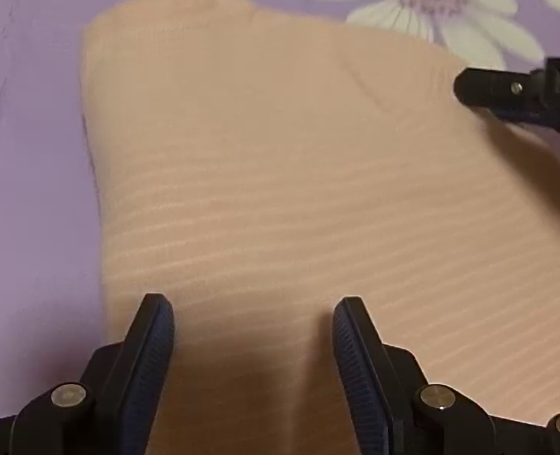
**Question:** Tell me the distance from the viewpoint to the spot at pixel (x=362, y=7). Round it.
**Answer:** Roughly 11 inches

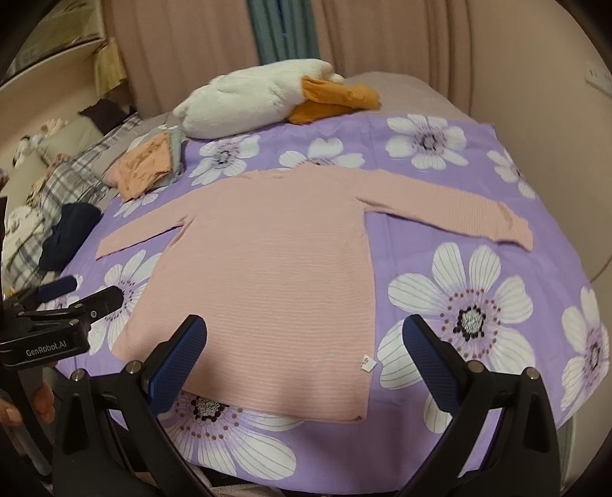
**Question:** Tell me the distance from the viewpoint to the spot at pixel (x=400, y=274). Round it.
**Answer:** Roughly 11 inches

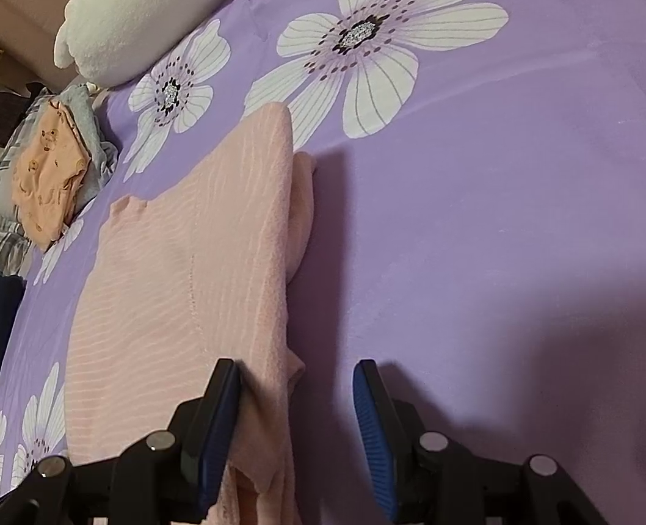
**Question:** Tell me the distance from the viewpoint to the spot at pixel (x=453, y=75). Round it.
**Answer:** Roughly 7 inches

